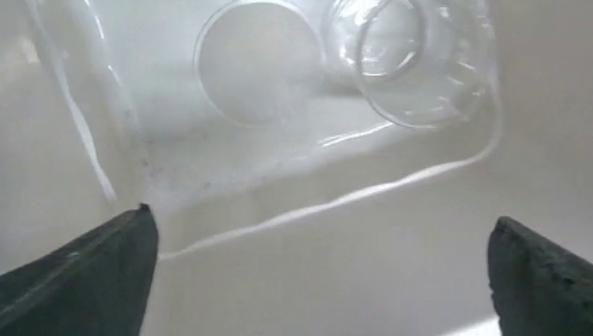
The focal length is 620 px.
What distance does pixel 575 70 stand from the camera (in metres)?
0.215

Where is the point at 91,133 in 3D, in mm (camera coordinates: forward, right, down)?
(274, -89, -15)

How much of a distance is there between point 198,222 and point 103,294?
0.189 meters

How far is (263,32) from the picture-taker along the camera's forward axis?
0.292m

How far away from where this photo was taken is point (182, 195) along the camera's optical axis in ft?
1.025

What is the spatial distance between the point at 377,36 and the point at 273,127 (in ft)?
0.224

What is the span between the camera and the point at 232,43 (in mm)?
292

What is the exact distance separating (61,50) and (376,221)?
0.160m

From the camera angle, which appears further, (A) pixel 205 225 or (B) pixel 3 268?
(A) pixel 205 225

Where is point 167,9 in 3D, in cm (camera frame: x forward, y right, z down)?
(28.2, -5.9, -7.3)

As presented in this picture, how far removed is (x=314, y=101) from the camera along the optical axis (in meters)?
0.306

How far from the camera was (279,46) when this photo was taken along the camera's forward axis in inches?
11.61

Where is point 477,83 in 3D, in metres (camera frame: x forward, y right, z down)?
(0.294, 0.088, -0.041)

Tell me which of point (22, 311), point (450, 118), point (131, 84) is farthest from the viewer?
point (450, 118)

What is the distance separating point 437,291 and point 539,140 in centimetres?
8.5

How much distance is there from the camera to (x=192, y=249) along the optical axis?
0.934 ft

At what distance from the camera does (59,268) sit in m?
0.105

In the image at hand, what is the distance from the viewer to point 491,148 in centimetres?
28.5

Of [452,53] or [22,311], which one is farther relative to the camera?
[452,53]

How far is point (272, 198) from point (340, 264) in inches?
2.90

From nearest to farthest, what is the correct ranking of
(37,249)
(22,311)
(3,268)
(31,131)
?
(22,311)
(3,268)
(37,249)
(31,131)

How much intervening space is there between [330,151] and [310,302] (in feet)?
0.348

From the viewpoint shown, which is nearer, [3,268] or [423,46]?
[3,268]
